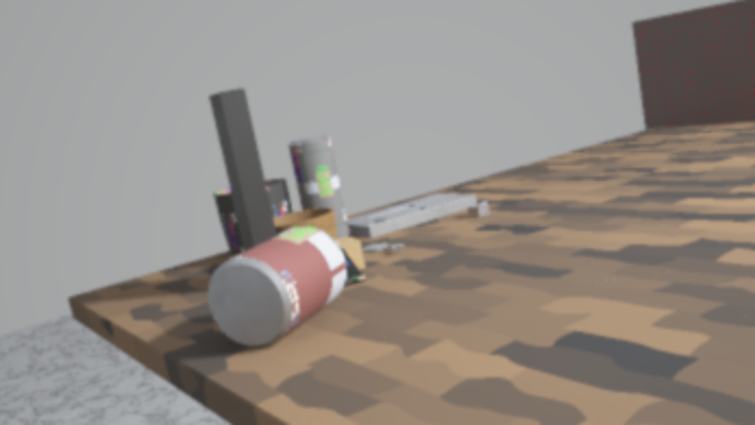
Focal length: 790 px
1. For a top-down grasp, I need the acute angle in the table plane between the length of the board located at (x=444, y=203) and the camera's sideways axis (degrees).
about 31 deg
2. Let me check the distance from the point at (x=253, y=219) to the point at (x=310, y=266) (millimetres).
about 203 mm
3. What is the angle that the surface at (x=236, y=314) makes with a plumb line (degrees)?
about 0 deg
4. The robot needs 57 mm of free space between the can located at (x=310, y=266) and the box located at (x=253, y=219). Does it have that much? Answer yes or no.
yes
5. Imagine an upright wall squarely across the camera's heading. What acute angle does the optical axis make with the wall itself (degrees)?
about 81 deg
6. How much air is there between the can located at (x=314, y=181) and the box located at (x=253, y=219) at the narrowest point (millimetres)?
about 98 mm
